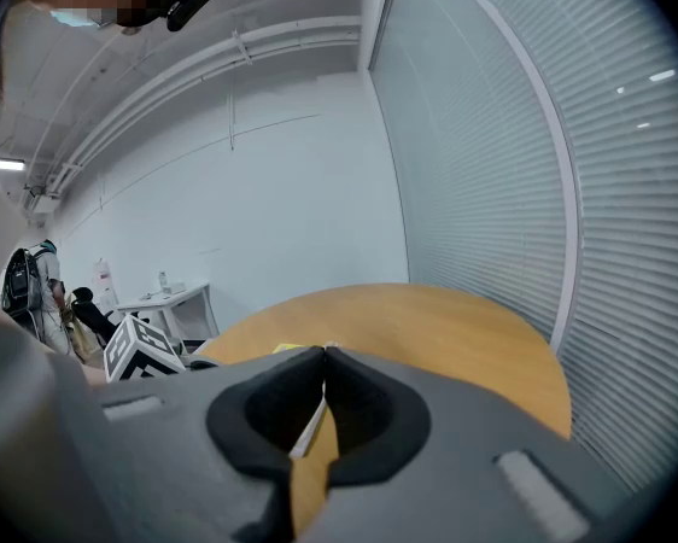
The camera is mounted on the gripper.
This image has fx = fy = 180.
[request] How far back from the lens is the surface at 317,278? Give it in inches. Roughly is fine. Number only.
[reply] 67
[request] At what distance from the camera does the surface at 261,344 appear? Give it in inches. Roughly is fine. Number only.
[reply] 21
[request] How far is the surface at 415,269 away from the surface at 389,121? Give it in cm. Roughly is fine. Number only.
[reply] 114
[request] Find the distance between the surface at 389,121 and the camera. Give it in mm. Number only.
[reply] 1098
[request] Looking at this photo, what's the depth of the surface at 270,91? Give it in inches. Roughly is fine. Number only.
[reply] 51
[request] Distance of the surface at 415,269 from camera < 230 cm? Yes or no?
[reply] Yes
